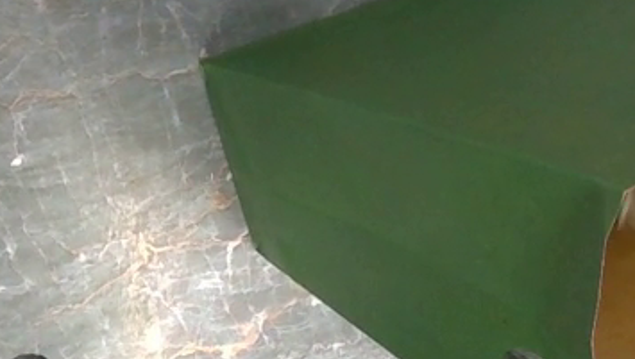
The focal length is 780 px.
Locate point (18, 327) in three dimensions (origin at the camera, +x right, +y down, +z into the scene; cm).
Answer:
(-15.3, 7.6, 38.3)

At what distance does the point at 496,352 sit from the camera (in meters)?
0.236

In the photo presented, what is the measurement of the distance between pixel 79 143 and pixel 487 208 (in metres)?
0.234

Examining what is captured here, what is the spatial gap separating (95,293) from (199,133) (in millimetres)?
101

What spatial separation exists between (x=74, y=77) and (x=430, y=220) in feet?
0.683

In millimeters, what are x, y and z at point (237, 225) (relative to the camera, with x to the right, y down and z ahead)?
(-45, 26, 429)

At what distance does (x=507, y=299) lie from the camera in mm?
220

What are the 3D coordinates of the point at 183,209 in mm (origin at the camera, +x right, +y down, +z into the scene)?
(-72, 17, 413)

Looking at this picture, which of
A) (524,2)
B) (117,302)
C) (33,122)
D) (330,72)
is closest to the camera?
(330,72)

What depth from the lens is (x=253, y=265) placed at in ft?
1.443

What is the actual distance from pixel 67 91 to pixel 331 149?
152 millimetres

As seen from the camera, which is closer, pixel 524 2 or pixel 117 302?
pixel 524 2

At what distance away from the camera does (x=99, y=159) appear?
15.19 inches

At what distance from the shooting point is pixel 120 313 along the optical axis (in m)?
0.408

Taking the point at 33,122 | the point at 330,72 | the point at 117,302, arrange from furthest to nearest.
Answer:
1. the point at 117,302
2. the point at 33,122
3. the point at 330,72

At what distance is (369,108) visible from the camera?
0.844 feet

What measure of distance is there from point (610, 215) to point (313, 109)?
143 mm

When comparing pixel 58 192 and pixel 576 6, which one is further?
pixel 58 192

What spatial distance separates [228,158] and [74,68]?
0.091m

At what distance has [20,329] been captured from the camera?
1.260 feet

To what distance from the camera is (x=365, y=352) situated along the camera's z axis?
0.491m

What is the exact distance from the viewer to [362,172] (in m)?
0.276
